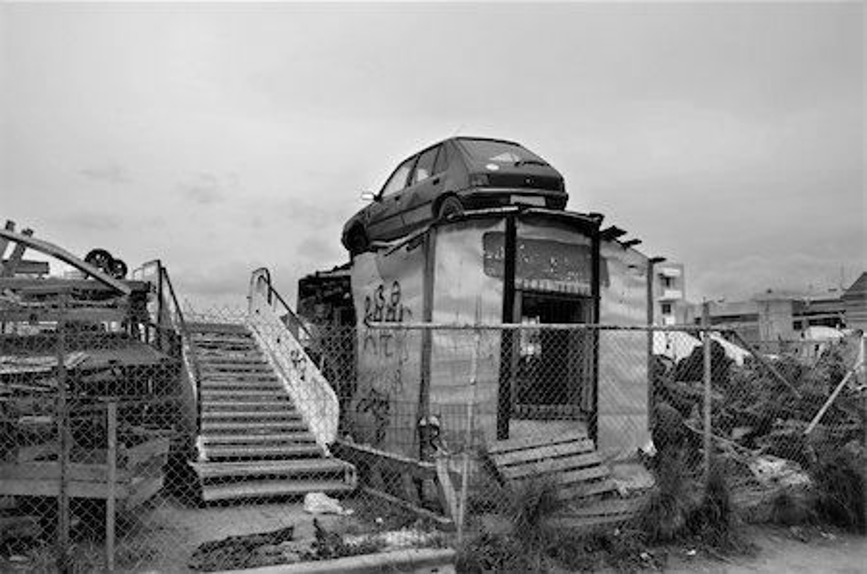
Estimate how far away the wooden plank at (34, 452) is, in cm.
573.4
